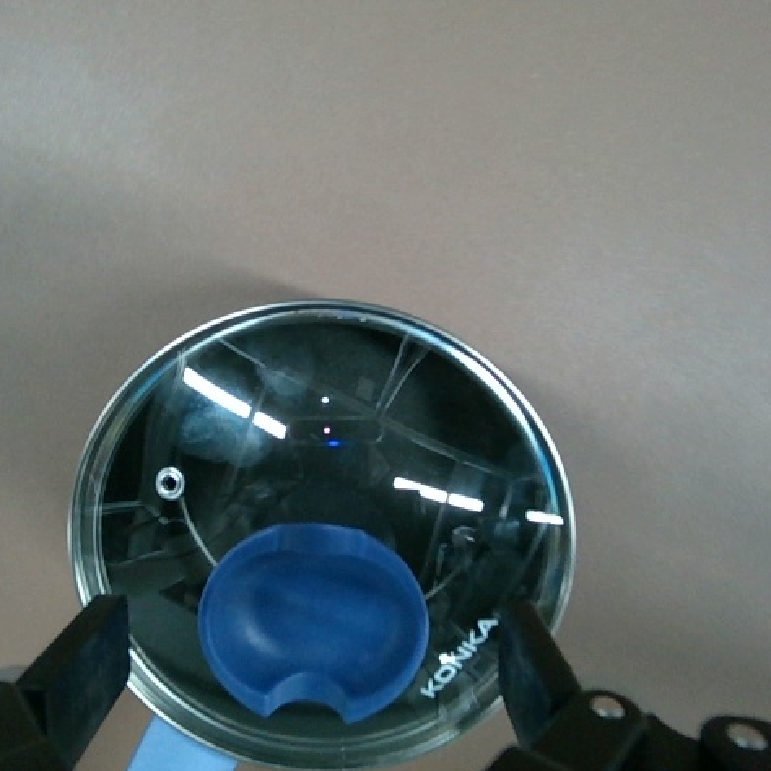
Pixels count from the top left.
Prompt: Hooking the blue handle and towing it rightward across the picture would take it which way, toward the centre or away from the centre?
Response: Toward the centre.

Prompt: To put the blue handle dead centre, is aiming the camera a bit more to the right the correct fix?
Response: No.

